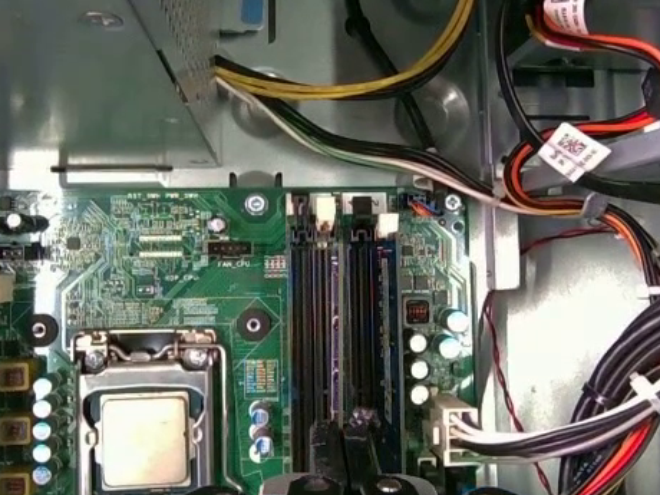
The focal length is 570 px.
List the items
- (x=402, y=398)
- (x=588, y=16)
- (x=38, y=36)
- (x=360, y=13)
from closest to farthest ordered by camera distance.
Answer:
(x=38, y=36) → (x=588, y=16) → (x=402, y=398) → (x=360, y=13)

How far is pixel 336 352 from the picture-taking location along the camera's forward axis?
0.666 ft

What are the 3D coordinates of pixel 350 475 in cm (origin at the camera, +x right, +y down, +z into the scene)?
(0.4, 4.9, 12.4)

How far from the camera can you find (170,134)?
15.2cm

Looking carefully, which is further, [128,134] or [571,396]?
[571,396]

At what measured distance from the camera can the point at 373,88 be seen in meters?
0.182

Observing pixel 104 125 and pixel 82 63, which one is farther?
pixel 104 125

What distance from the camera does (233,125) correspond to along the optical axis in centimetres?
21.4

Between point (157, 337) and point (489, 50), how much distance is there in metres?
0.167

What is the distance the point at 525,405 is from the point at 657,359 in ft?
0.238

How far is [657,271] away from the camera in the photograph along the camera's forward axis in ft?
0.593

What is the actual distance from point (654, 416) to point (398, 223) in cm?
9.2

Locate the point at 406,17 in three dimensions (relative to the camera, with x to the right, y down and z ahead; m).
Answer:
(0.031, -0.092, 0.224)

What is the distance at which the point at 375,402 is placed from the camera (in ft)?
0.656

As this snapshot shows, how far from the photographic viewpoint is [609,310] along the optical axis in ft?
0.775

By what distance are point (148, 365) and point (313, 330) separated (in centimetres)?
5.9

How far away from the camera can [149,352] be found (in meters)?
0.199

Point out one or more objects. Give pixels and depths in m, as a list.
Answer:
- CPU socket [144, 438]: 0.195 m
